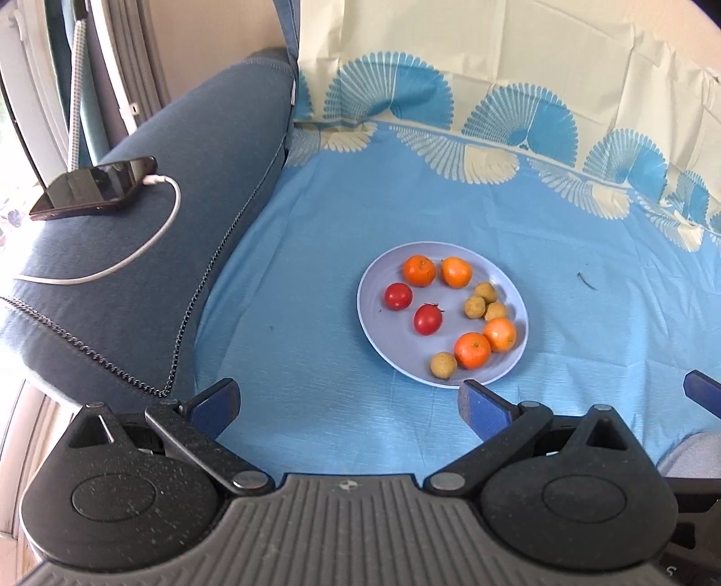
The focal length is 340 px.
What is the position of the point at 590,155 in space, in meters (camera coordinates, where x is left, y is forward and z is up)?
(-0.522, 0.545, 0.320)

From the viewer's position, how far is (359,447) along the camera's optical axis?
0.280 m

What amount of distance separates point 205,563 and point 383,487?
3.7cm

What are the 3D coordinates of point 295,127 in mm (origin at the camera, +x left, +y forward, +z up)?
(110, 588, 342)

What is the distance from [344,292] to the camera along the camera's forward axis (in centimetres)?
38.1

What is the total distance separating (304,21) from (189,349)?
60.4 centimetres

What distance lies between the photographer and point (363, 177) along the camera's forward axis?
1.661 ft

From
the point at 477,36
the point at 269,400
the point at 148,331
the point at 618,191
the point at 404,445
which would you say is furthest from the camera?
the point at 618,191

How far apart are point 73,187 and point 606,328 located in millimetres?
656

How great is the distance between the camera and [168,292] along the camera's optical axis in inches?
10.86

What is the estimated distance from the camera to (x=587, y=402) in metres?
0.293

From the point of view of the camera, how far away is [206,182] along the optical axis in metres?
0.330

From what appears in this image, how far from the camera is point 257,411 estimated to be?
0.296 m

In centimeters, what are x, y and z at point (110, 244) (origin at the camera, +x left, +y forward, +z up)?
(20.0, 22.4, 4.8)

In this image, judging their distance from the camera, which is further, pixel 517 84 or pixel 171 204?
pixel 517 84

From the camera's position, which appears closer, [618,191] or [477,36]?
[477,36]

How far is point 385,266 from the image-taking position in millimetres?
383

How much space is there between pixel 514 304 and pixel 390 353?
159mm

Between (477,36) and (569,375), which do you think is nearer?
(569,375)

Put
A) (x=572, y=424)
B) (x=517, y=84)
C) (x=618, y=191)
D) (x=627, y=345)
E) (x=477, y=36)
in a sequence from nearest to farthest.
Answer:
(x=572, y=424) < (x=627, y=345) < (x=477, y=36) < (x=517, y=84) < (x=618, y=191)

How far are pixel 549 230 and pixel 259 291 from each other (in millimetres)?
443

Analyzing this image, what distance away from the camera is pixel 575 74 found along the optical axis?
1.454ft

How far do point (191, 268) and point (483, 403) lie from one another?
11.83 inches
